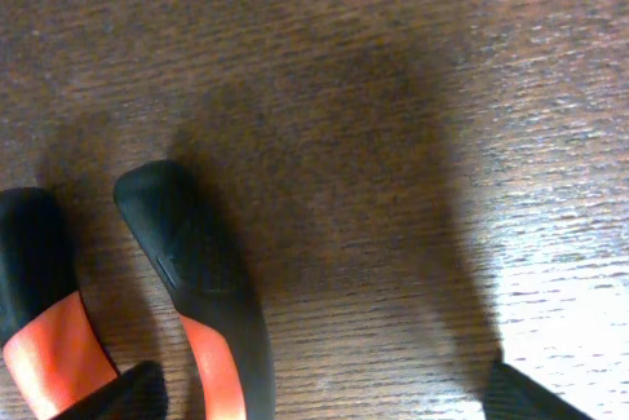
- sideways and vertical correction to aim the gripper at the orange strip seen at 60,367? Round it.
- Centering the claw on the orange strip seen at 60,367 means moving it 2in left and 0in up.
